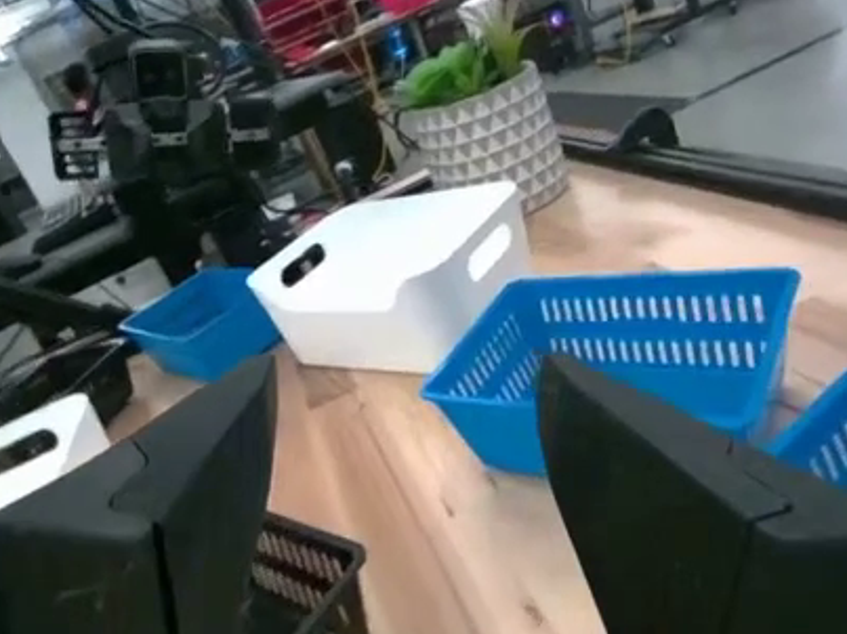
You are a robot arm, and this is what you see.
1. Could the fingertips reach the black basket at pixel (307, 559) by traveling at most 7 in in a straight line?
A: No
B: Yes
A
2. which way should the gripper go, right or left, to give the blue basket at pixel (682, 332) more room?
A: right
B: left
B
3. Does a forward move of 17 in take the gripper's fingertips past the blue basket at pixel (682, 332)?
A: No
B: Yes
B
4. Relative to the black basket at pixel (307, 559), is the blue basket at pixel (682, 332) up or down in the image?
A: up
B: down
A
